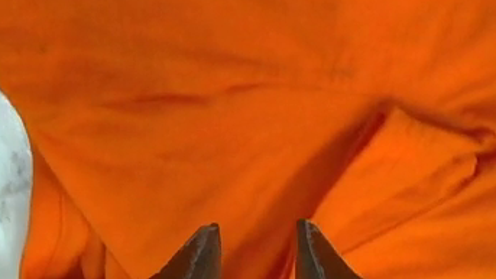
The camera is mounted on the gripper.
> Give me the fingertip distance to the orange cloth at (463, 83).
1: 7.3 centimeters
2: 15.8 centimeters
2
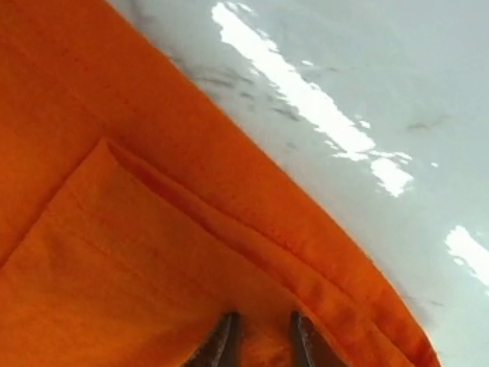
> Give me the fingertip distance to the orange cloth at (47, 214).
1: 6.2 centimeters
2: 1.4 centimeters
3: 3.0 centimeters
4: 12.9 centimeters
1
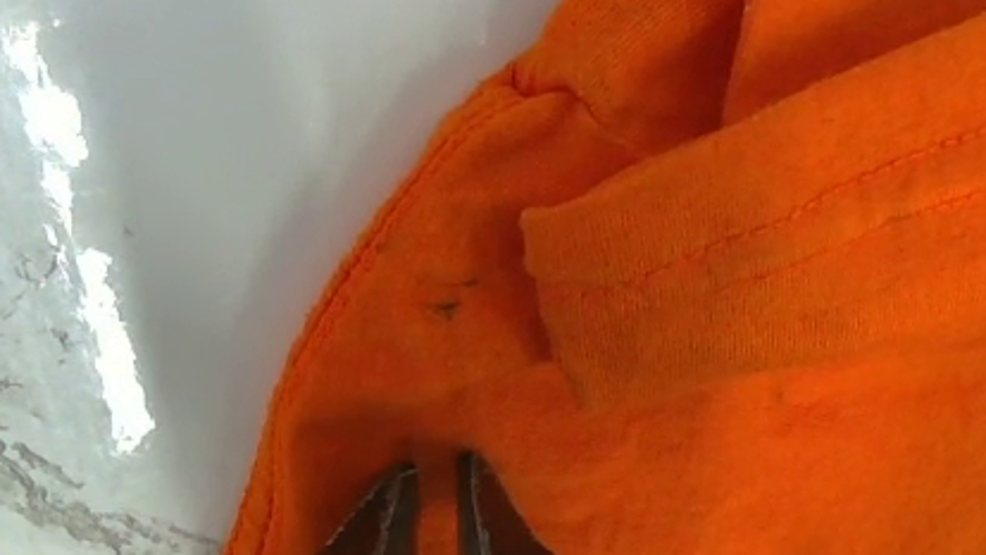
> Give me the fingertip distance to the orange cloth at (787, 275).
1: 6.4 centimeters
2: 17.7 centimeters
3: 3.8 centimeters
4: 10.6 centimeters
1
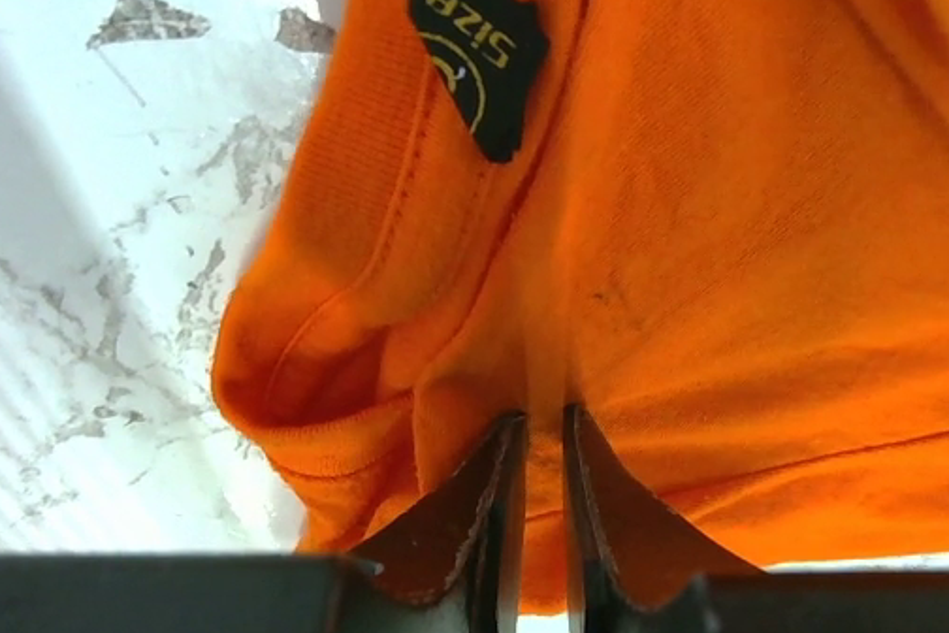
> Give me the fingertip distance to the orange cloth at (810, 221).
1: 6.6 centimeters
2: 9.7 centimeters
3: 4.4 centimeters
1
